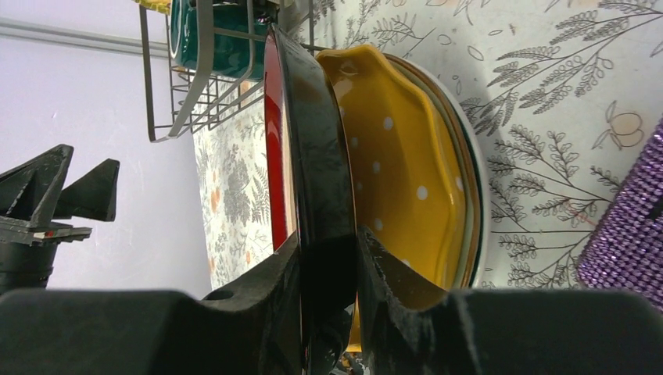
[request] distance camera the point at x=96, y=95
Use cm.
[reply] 81.2
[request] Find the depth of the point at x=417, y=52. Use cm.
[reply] 21.7
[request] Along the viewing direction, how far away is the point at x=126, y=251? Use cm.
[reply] 77.1
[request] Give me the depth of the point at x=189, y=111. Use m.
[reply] 0.317
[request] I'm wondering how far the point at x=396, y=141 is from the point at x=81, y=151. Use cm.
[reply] 85.4
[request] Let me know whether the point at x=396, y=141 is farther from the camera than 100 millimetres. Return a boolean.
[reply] True
